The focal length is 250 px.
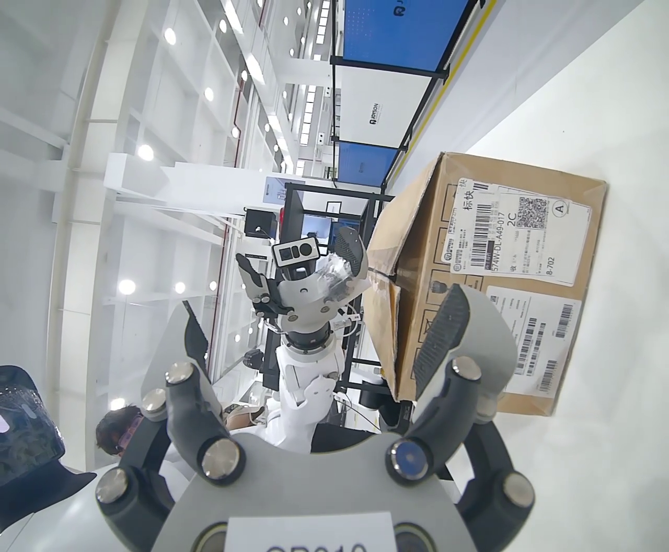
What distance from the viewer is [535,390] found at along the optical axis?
0.240 meters

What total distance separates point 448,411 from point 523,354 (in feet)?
0.782

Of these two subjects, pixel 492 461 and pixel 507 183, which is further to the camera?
pixel 507 183

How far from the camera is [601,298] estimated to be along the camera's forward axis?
21.2 centimetres

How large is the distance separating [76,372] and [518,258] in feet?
15.588

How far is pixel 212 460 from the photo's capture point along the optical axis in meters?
0.060

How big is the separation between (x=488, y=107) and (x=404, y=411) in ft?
6.205

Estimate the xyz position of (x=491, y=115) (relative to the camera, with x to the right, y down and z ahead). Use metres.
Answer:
(1.024, -0.976, 1.498)

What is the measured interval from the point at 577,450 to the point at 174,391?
33.5cm

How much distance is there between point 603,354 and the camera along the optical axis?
0.205m

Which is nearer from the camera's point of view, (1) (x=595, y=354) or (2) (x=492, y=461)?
(2) (x=492, y=461)

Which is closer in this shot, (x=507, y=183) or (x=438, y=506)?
(x=438, y=506)

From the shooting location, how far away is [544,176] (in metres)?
0.219

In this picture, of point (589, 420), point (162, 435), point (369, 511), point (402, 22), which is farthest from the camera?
point (402, 22)

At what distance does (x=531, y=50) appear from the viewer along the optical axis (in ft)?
3.753

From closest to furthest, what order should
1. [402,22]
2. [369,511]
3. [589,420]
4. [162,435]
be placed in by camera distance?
[369,511] → [162,435] → [589,420] → [402,22]

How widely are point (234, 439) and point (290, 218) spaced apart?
3.366ft

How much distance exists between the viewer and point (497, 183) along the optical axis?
22.3 cm

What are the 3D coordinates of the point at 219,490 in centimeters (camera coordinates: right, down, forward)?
(-2.5, 5.1, 5.8)

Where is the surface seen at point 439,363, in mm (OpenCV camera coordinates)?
(35, 28, 78)

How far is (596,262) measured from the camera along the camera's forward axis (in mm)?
221

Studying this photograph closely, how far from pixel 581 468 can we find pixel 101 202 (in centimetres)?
427.0

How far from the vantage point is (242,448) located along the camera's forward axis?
0.064 m
